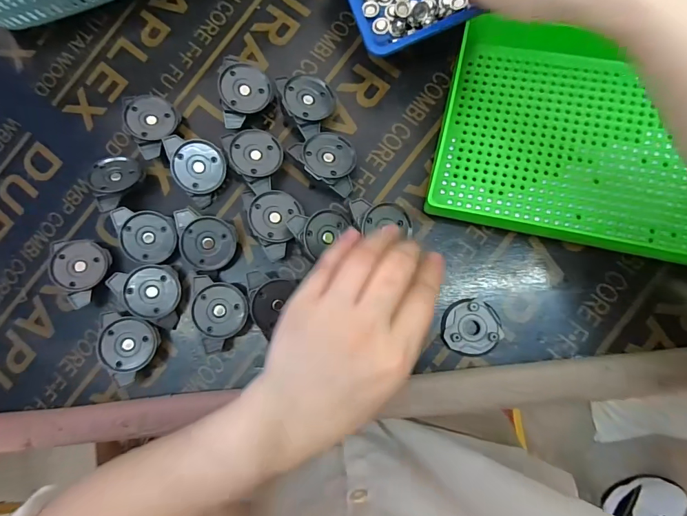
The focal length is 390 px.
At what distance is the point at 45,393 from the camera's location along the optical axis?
0.32 meters

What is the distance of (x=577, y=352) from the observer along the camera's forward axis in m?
0.30

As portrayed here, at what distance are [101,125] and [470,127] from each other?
0.32 metres

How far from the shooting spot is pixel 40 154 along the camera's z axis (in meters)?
0.34

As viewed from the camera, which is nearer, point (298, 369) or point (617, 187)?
point (298, 369)

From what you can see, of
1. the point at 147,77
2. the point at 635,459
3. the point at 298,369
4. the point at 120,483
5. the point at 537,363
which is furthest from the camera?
the point at 635,459

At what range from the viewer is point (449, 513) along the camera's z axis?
11.39 inches

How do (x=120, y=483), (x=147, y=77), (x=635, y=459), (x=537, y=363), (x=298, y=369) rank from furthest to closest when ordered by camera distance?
(x=635, y=459) → (x=147, y=77) → (x=537, y=363) → (x=120, y=483) → (x=298, y=369)

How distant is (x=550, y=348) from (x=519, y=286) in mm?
49

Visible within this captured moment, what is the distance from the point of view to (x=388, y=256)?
21.1 cm

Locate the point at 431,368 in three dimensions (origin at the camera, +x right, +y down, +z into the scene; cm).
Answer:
(6.6, 8.4, 30.6)

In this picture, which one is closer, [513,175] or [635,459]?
[513,175]

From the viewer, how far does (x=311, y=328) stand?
206 mm

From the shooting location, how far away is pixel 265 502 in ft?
1.08

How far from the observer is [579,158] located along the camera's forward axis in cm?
30.4

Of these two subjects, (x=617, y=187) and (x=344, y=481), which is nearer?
(x=617, y=187)

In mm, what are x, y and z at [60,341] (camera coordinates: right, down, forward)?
(-246, 72, 323)

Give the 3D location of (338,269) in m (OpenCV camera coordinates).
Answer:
(-0.003, 0.006, 0.219)

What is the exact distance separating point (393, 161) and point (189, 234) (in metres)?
0.17

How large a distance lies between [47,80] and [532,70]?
42.7cm

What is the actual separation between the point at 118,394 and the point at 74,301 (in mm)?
86

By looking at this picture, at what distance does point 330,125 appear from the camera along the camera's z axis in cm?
32.9

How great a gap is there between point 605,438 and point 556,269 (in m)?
0.88
